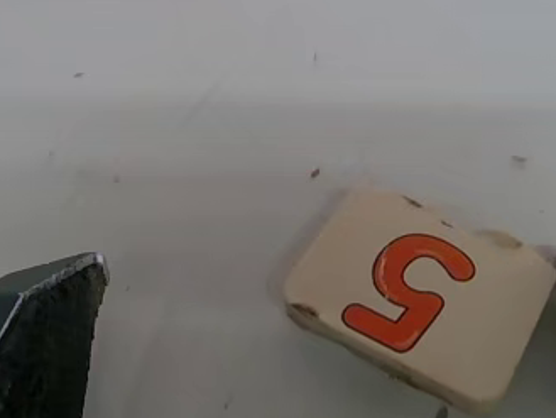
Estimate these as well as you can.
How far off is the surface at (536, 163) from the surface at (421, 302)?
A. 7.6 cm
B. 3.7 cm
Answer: B.
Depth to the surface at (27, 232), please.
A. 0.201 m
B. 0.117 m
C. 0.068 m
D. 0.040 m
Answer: B.
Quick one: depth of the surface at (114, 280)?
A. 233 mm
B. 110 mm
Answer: B.
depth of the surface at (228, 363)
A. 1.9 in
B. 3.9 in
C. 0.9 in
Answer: B.
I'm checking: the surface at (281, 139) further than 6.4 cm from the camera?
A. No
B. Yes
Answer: B.
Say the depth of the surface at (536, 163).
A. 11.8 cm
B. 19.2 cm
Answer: A.
